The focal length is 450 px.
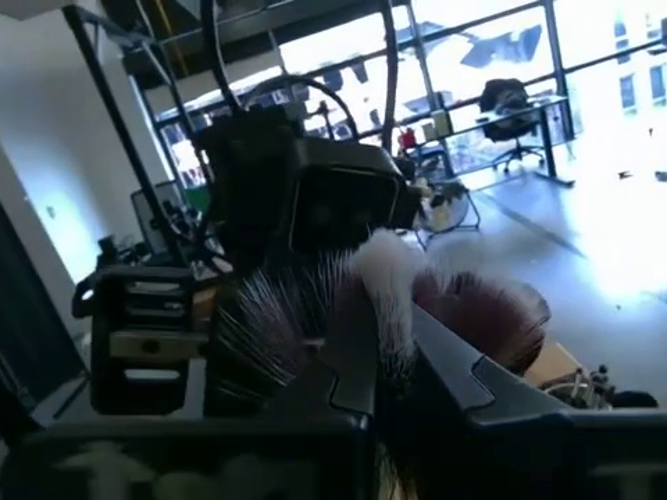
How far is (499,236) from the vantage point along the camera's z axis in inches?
139.62

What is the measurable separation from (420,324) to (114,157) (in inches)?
193.67

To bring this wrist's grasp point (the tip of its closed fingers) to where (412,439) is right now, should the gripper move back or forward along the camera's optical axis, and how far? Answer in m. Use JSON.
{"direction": "back", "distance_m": 0.025}

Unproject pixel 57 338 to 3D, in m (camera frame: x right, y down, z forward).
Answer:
(-2.056, 0.658, 3.418)

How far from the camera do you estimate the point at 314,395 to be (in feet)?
0.206

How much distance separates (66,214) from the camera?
3731 millimetres

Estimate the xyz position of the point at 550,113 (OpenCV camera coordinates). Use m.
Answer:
(2.191, -1.378, 4.433)

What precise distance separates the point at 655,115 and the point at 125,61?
5410 millimetres

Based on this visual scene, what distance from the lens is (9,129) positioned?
337.4 centimetres

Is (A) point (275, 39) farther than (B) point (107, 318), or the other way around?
(A) point (275, 39)

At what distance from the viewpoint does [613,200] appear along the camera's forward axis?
347.4 centimetres

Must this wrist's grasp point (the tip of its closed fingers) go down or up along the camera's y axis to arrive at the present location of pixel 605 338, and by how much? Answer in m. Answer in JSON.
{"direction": "down", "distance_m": 0.389}

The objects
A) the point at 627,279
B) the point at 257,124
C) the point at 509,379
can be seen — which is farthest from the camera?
the point at 627,279

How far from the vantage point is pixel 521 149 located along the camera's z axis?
457.5 cm

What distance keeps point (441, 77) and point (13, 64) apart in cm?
371.5

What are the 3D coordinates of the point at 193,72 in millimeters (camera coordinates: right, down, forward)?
(-1493, -1901, 4856)

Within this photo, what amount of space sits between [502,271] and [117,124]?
2404 millimetres

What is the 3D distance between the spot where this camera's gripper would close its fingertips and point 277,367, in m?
0.052

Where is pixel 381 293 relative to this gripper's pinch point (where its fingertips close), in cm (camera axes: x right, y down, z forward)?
(-0.4, -0.8, -1.3)

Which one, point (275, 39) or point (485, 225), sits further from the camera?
point (275, 39)

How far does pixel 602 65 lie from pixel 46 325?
5328mm

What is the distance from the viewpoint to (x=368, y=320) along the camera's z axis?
0.296 feet

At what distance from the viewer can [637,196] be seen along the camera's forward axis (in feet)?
11.095

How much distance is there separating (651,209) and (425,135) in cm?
214.1

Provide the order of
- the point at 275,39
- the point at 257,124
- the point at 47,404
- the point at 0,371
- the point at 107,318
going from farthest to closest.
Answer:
the point at 275,39, the point at 47,404, the point at 0,371, the point at 257,124, the point at 107,318

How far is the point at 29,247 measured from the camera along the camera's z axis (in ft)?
11.023

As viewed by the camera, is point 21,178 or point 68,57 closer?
point 21,178
